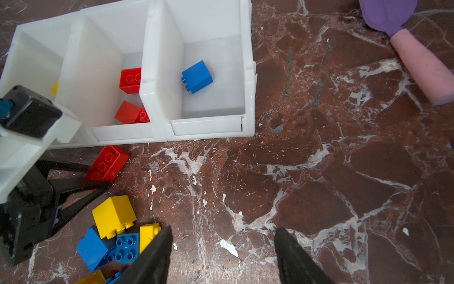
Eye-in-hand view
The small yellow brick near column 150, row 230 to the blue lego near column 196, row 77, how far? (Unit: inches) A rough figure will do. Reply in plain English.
approx 8 inches

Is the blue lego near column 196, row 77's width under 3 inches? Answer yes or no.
yes

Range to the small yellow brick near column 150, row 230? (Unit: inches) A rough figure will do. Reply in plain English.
Approximately 8 inches.

